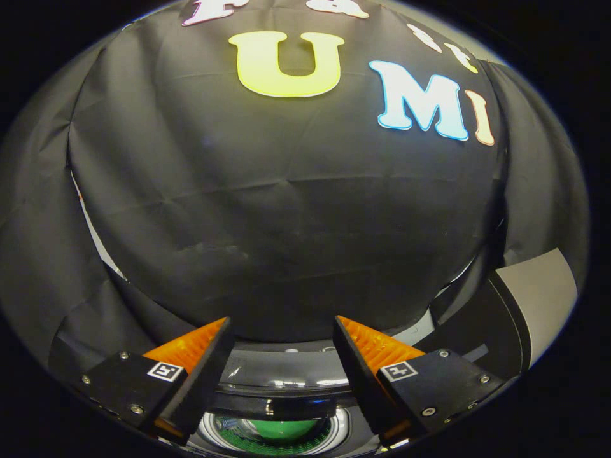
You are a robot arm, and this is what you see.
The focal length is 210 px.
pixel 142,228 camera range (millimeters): 422
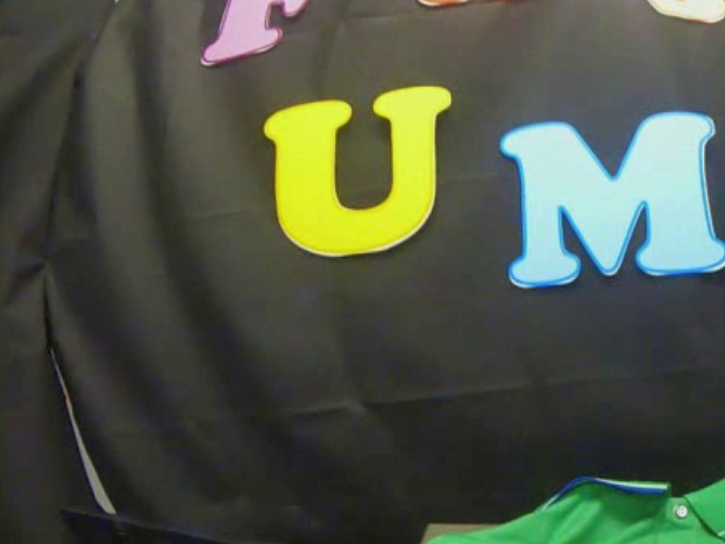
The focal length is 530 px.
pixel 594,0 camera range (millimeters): 824
